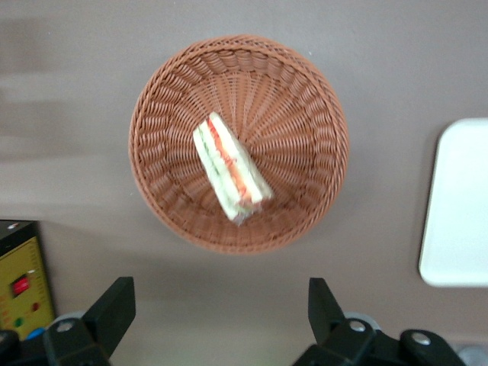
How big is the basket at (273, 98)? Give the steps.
True size ≈ 28.9 cm
Edges: (149, 80), (328, 208)
Size in pixels = √((328 − 149)² + (208 − 80)²) = 220 px
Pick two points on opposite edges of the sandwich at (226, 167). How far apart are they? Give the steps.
True size ≈ 5.9 cm
Edges: (209, 179), (248, 154)
Size in pixels = √((248 − 209)² + (179 − 154)²) = 46 px
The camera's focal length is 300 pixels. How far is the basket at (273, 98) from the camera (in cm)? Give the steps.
Distance from the camera = focal length × true size ÷ size in pixels = 300 × 28.9 ÷ 220 = 39.4 cm
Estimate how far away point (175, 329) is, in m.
0.555
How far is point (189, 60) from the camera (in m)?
0.368
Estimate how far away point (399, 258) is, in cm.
48.6
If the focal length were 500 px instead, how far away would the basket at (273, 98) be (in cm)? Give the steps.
Distance from the camera = focal length × true size ÷ size in pixels = 500 × 28.9 ÷ 220 = 65.7 cm
